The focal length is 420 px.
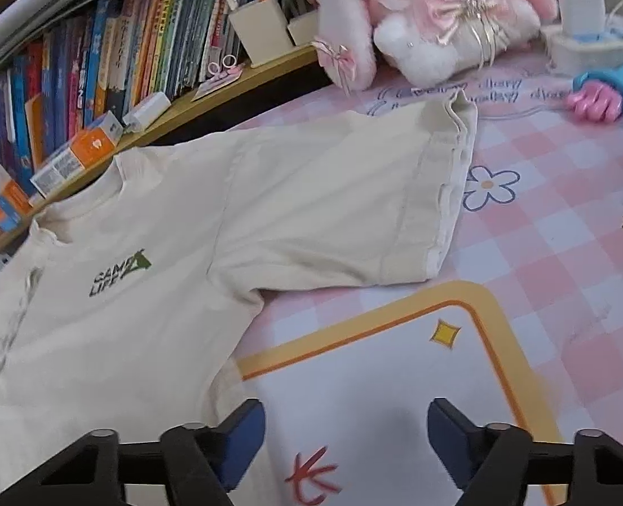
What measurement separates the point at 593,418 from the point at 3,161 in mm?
738

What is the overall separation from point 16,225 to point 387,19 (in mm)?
563

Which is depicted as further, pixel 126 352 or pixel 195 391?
pixel 126 352

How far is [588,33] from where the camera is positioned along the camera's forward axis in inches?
10.34

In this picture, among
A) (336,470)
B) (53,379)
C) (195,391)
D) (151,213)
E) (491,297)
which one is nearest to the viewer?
(336,470)

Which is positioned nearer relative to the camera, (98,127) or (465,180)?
(465,180)

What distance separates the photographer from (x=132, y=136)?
0.490 metres

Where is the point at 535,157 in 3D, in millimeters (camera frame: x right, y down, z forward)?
(141, -65, 237)

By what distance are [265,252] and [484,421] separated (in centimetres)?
16.6

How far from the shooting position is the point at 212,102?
456 mm

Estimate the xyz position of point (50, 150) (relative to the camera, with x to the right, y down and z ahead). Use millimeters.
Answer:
(-386, -162, 523)

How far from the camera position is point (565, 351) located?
152 millimetres

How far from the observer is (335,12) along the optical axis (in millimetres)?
337

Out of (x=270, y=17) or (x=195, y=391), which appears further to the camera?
(x=270, y=17)

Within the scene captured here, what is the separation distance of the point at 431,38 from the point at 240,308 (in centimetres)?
26.2

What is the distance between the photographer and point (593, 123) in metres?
0.237

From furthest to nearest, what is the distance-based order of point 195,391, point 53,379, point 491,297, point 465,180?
point 53,379 → point 465,180 → point 195,391 → point 491,297

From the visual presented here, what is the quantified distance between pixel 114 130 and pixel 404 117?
0.386m

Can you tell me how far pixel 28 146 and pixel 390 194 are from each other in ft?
1.808

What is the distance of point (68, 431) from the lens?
23.9 centimetres

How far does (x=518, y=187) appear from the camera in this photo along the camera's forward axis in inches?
8.88

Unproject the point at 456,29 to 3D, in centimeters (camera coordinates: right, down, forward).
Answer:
(11.6, -19.3, 30.3)

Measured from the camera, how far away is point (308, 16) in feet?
1.383
